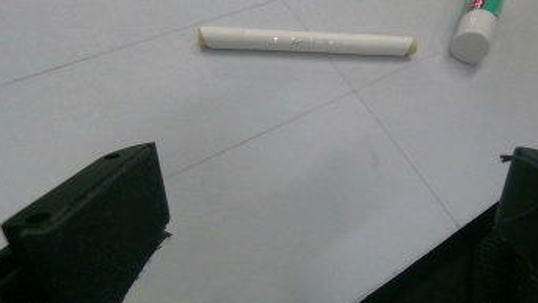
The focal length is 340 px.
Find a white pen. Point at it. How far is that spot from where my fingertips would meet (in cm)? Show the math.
Where the fingertips would meet: pixel (324, 173), depth ~ 10.8 cm
White pen: pixel (229, 38), depth ~ 21.7 cm
Forward = object depth - fingertip depth = 21.7 - 10.8 = 10.9 cm
Right of the fingertips ~ -5.5 cm
Down from the fingertips ~ -9.1 cm
Total distance = sqrt(forward**2 + right**2 + down**2) = sqrt(10.9**2 + (-5.5)**2 + (-9.1)**2) = 15.2 cm
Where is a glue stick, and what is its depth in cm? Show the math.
Location: (476, 29)
Edges: (459, 23), (493, 34)
Apparent size = sqrt((493 - 459)**2 + (34 - 23)**2) = 36 px
True size ~ 2.4 cm
Distance from the camera = focal length * true size / apparent size = 340 * 2.4 / 36 = 22.7 cm
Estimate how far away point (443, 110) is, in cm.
22.8
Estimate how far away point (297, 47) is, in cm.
22.7
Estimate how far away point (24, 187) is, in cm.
16.6
